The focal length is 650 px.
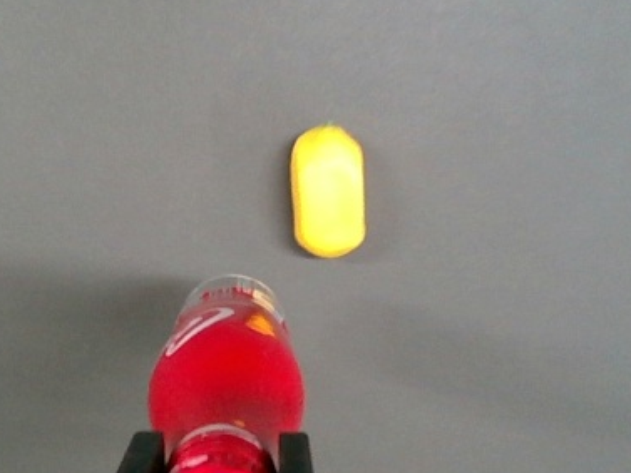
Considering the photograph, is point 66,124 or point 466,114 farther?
point 466,114

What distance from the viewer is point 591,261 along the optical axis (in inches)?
18.54

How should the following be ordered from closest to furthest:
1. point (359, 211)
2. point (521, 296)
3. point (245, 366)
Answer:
point (245, 366), point (359, 211), point (521, 296)

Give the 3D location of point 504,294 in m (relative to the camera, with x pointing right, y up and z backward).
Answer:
(0.132, -0.042, -0.469)

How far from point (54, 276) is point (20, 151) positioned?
88mm

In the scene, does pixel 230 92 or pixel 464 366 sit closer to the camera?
pixel 230 92

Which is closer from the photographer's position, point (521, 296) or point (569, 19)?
point (569, 19)

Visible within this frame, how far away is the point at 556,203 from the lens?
45.9 cm

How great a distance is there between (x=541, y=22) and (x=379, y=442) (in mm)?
311

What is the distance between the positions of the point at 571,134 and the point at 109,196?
31.3cm

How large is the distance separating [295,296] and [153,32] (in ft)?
0.654

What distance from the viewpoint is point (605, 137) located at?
0.454m

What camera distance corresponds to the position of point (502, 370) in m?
0.480

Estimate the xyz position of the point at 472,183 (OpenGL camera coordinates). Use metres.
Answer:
(0.105, 0.036, -0.450)

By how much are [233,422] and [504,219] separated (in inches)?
12.98

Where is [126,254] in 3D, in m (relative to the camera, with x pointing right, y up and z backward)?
(-0.130, -0.013, -0.431)

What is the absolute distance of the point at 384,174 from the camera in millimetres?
441

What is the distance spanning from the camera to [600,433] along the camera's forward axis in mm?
500

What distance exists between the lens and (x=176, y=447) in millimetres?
145

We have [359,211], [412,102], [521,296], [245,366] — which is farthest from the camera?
[521,296]

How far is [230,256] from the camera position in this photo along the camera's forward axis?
0.440 metres

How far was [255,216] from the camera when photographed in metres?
0.436

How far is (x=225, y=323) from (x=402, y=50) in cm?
27.4
